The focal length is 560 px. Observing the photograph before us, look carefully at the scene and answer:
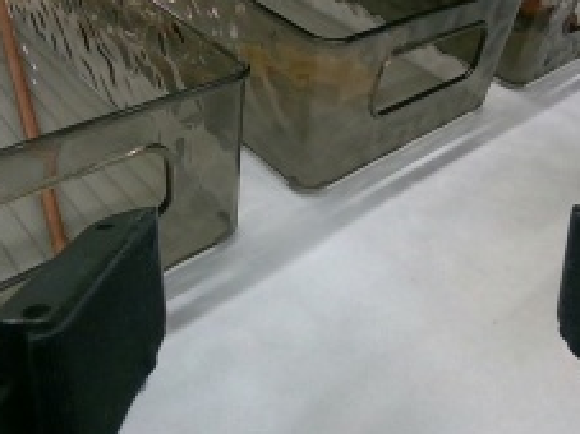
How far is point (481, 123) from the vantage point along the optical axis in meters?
0.315

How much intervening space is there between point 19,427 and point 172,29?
173 mm

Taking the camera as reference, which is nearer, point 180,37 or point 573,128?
point 180,37

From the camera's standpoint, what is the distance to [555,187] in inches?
10.85

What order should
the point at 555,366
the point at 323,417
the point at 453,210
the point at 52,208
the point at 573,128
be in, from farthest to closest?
1. the point at 573,128
2. the point at 453,210
3. the point at 52,208
4. the point at 555,366
5. the point at 323,417

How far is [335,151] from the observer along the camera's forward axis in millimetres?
246

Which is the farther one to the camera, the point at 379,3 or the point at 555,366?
the point at 379,3

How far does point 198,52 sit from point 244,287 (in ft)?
0.293

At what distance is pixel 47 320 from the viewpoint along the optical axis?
0.214 ft

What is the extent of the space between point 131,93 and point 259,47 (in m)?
0.069

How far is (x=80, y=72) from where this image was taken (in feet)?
0.991

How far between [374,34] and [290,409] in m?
0.141

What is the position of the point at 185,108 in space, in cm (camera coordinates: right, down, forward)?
(-3.2, -3.3, 16.9)

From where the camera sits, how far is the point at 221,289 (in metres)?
0.211

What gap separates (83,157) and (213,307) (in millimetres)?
76

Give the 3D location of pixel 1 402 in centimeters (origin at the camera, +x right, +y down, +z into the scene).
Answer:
(-3.3, 2.1, 6.5)

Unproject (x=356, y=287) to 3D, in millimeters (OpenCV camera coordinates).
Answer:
(26, 27, 217)

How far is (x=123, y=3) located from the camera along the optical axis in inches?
9.22

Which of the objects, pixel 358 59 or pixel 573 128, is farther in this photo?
pixel 573 128

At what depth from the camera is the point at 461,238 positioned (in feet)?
0.795

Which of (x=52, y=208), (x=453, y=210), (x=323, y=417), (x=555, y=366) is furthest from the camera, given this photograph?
(x=453, y=210)

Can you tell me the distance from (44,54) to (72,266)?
0.284 meters

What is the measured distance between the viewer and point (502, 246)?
0.241 m
